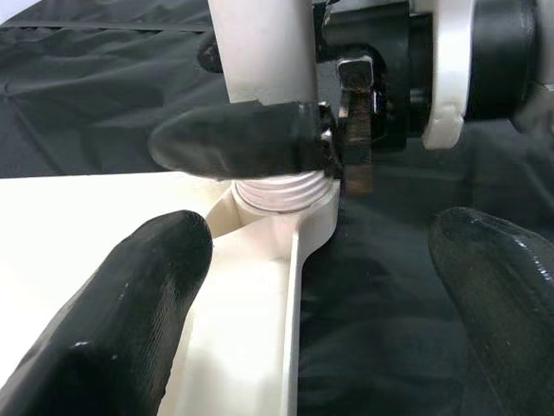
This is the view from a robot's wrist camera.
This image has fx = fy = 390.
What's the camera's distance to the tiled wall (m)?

I don't see a tiled wall.

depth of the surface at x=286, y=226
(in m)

0.212 metres

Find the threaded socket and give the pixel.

x=279, y=188

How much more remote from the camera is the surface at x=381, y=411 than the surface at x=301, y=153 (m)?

0.056 metres

